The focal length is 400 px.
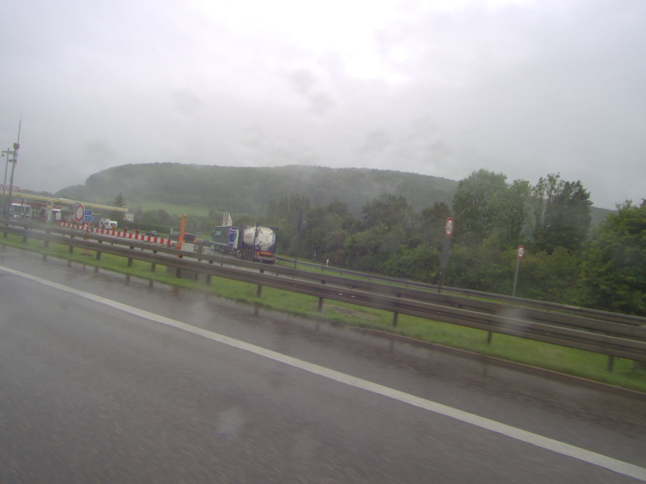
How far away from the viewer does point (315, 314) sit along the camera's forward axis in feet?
29.8

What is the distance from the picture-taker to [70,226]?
61.4 ft

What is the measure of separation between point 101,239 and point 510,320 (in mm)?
16068

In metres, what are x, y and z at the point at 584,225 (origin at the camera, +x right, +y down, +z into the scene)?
(45.26, -2.74, 67.78)

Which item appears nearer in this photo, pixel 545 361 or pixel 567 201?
pixel 545 361

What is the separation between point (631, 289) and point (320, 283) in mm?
19416

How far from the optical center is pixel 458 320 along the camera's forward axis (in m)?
7.84

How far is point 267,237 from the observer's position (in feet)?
140

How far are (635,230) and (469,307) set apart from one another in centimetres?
1923

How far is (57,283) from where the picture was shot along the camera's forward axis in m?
9.11

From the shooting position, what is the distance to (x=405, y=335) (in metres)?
7.93

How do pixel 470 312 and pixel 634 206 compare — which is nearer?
pixel 470 312

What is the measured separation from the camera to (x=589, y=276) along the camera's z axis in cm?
2322

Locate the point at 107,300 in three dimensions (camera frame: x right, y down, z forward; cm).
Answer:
(-429, 112, 801)

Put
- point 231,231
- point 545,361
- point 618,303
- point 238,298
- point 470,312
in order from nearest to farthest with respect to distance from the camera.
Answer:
point 545,361, point 470,312, point 238,298, point 618,303, point 231,231

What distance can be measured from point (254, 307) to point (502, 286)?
53211mm

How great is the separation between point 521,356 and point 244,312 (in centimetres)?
542

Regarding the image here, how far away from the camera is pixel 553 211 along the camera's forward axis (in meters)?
69.8

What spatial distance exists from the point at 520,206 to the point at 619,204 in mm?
57596

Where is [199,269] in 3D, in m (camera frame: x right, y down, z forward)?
(-3.65, 0.79, 11.88)

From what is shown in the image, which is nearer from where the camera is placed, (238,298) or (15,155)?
(238,298)

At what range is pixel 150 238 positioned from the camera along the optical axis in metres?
15.4

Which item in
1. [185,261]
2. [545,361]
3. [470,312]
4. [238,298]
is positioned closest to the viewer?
[545,361]
